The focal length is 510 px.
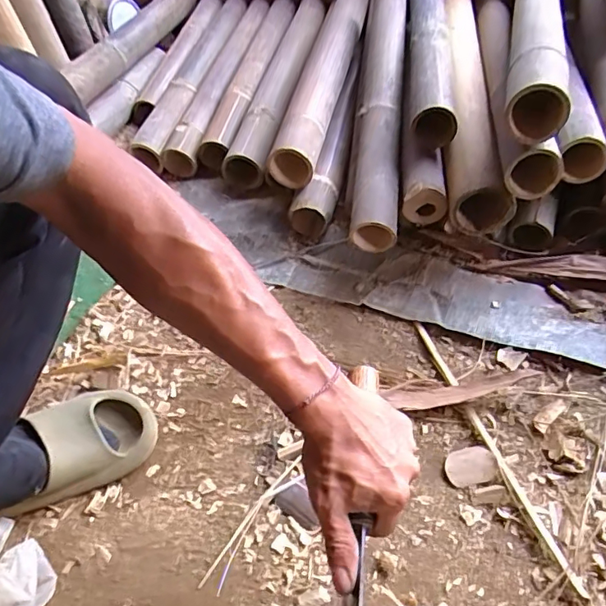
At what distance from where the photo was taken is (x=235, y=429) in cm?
60.4

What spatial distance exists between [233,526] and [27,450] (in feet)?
0.739

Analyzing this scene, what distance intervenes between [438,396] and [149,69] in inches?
33.68

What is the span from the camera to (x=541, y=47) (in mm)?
601

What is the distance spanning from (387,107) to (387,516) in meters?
0.600

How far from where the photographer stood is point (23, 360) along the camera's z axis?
468 millimetres

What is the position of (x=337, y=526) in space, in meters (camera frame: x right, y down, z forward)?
(0.024, 0.156, 0.347)

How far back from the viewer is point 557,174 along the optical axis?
57.8cm

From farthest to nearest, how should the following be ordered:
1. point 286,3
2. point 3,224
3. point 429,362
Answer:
point 286,3 > point 429,362 > point 3,224

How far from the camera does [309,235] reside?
0.763m

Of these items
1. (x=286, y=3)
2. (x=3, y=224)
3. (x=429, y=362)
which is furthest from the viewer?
(x=286, y=3)

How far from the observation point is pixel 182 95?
966 mm

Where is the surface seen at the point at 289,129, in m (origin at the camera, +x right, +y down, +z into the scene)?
(-0.017, -0.239, 0.732)

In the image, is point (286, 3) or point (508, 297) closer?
point (508, 297)

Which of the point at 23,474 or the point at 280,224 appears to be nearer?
the point at 23,474

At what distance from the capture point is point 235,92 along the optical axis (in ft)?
3.028

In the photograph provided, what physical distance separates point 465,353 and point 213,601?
0.398 metres

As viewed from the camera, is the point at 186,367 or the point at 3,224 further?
the point at 186,367

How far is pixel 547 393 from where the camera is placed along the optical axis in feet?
1.915

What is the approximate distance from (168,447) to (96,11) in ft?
3.325

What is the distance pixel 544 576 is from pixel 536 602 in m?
0.025

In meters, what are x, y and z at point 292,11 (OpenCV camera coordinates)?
(-0.019, -0.602, 1.111)

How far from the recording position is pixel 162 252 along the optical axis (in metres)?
0.328
